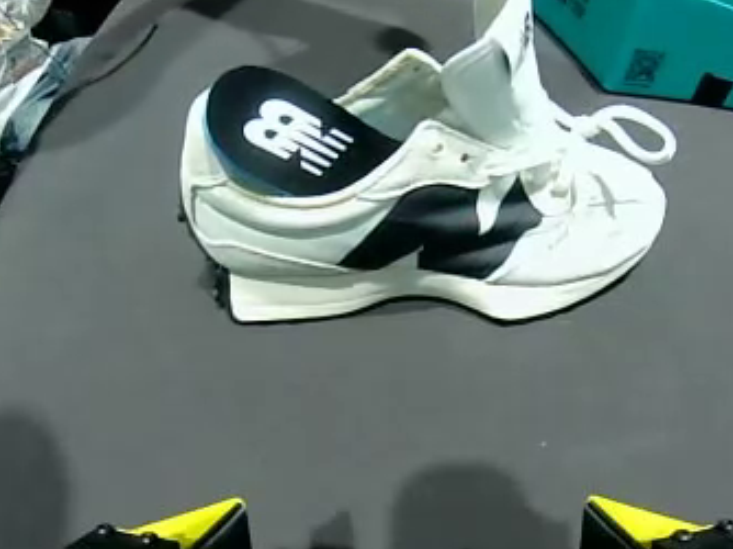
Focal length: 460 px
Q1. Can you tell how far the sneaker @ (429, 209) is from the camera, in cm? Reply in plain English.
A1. Looking through the camera, the sneaker @ (429, 209) is about 20.9cm away.

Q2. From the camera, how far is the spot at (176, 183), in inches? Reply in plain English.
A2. Along the camera's viewing axis, the spot at (176, 183) is 13.5in out.

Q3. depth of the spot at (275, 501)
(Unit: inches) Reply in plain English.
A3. The z-distance from the camera to the spot at (275, 501) is 8.2in.

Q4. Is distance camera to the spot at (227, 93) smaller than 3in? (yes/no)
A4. no

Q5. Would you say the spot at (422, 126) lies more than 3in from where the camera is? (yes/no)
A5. yes

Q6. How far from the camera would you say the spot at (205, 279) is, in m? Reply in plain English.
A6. The spot at (205, 279) lies at roughly 0.288m from the camera.

